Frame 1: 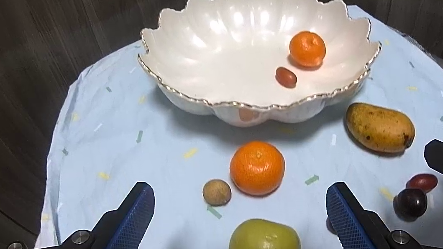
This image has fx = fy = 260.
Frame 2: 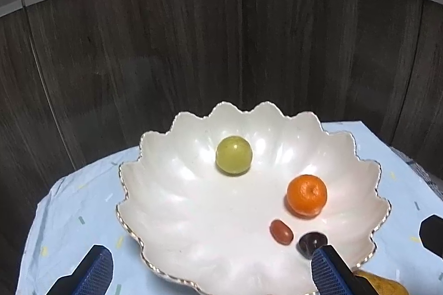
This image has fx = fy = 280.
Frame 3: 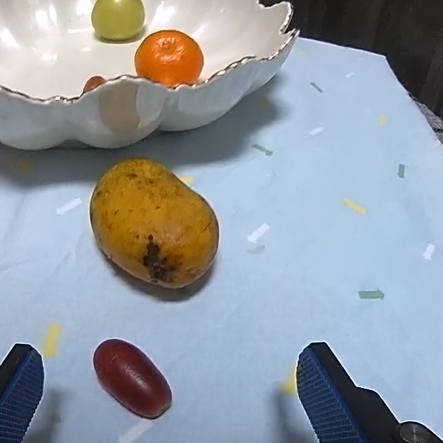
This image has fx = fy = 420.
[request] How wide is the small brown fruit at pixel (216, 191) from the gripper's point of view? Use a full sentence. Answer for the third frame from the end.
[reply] In reality, the small brown fruit at pixel (216, 191) is 2.3 cm wide.
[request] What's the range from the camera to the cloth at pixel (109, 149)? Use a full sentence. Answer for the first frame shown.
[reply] The z-distance from the camera to the cloth at pixel (109, 149) is 24.8 cm.
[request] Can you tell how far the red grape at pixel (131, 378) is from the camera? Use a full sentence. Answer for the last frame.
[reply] By my estimate, the red grape at pixel (131, 378) is 13.6 cm from the camera.
